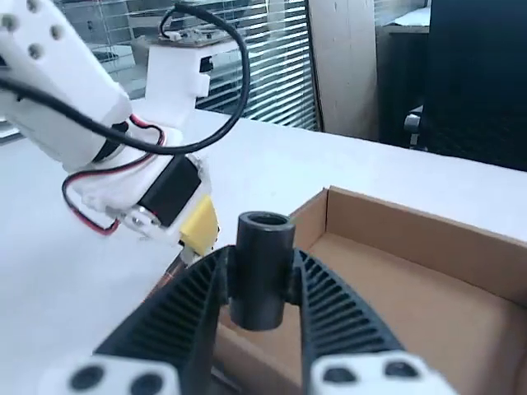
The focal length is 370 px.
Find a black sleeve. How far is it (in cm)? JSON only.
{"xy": [265, 239], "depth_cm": 11.5}
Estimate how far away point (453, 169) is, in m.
0.408
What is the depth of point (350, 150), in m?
0.474
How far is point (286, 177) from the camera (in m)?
0.432
